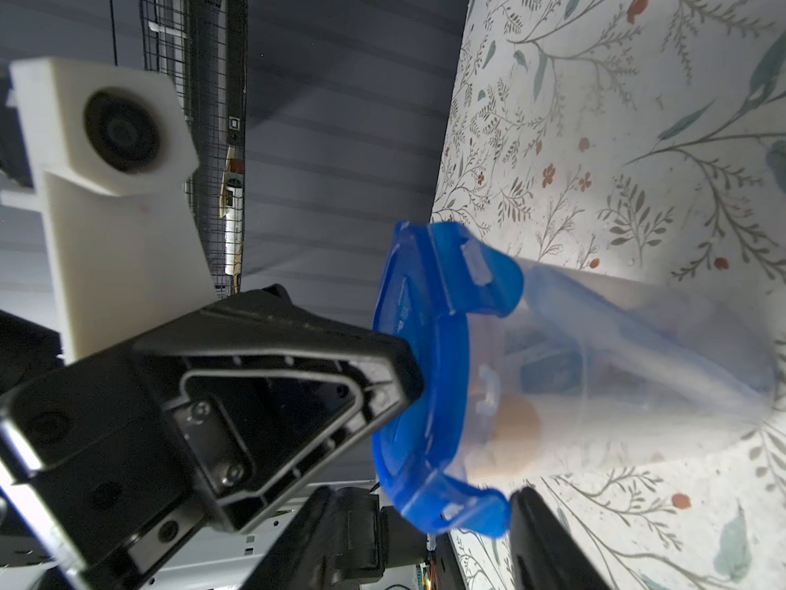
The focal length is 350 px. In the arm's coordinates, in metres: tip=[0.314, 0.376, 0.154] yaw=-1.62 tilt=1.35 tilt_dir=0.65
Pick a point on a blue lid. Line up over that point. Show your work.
Blue lid: at (444, 278)
Where the gripper would land: (765, 494)
Offset right in the image: about 0.026 m (measured in the arm's xy plane; from this camera angle, the point appears left of the landing spot)
Offset up in the image: about 0.051 m
Image right, in the arm's axes = (cos(yaw), sin(yaw)) = (cos(-1.62), sin(-1.62)) = (-0.049, -0.999)
Image up, in the arm's axes = (-sin(yaw), cos(yaw)) = (0.999, -0.049)
Move = offset right * image right + offset up * image up = 0.026 * (-0.049, -0.999) + 0.051 * (0.999, -0.049) = (0.050, -0.028) m
New position = tip + move = (0.314, 0.376) + (0.050, -0.028) = (0.364, 0.348) m
Distance to move = sqrt(0.050^2 + (-0.028)^2) = 0.057 m
Lined up to begin with (within 0.02 m)? 0.057 >= 0.02, so no
